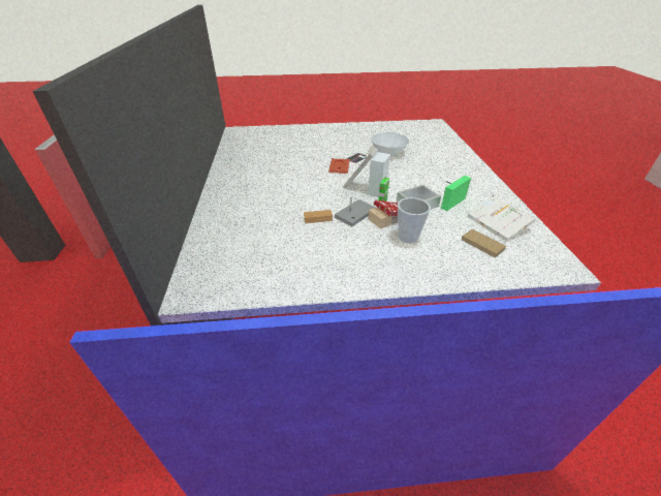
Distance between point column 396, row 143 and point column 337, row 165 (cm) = 30.4
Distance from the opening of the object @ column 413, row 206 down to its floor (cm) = 10.4
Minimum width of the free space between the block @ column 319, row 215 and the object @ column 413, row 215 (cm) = 19.9
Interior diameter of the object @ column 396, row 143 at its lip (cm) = 14.7
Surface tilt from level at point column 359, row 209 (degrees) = 0
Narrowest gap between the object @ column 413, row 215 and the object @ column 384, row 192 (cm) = 12.5
